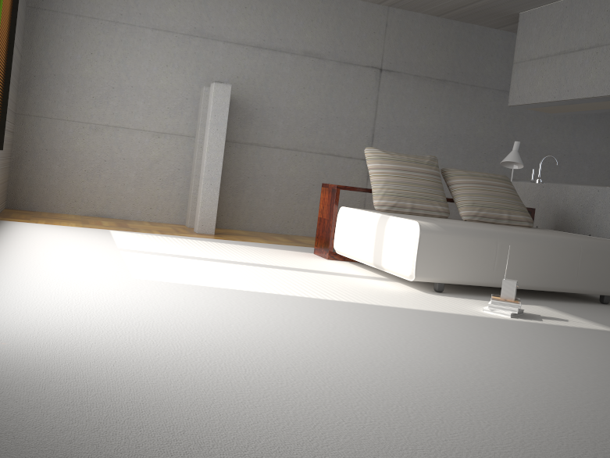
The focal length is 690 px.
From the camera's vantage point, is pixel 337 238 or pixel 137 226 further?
pixel 137 226

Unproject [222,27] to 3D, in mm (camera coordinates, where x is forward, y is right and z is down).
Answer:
(8395, -1012, -2482)

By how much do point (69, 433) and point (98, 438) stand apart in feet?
0.26

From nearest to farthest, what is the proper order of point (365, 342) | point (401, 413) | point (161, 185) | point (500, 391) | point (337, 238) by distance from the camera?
point (401, 413)
point (500, 391)
point (365, 342)
point (337, 238)
point (161, 185)

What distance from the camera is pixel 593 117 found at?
10.3 metres

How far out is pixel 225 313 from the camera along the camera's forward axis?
11.7ft

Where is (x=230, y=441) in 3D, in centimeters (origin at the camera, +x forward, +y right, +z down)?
(188, -20, 57)

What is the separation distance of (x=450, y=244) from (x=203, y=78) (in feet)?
14.5

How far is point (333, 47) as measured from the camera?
889 centimetres

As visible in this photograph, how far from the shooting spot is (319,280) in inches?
203

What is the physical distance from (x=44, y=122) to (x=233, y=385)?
251 inches

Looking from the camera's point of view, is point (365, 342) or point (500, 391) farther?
point (365, 342)

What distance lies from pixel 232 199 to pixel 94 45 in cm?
246

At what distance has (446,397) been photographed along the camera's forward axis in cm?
256

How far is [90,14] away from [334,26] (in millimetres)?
3044

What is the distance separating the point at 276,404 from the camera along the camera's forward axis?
2240mm

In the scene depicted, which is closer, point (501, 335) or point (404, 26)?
point (501, 335)

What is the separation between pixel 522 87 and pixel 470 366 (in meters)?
6.25

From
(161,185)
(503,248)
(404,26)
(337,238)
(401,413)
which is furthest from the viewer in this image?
(404,26)

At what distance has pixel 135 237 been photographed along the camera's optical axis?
21.4ft

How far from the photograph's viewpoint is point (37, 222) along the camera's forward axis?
6.76 metres

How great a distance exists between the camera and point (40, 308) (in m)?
3.15

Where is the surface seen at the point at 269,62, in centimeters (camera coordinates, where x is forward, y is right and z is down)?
(863, -44, -211)
